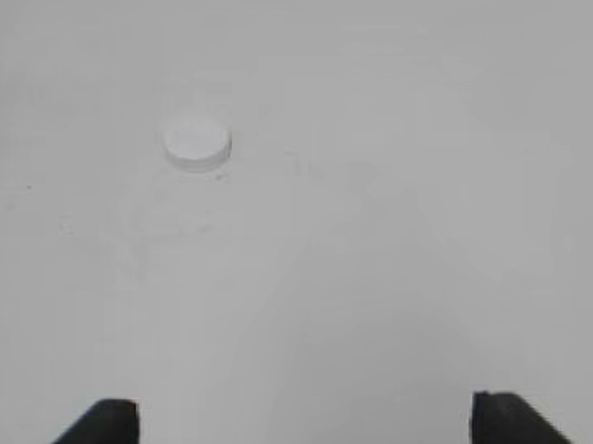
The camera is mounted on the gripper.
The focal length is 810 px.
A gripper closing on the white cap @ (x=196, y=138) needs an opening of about 3.8 centimetres.
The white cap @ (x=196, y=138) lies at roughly 47.1 centimetres from the camera.
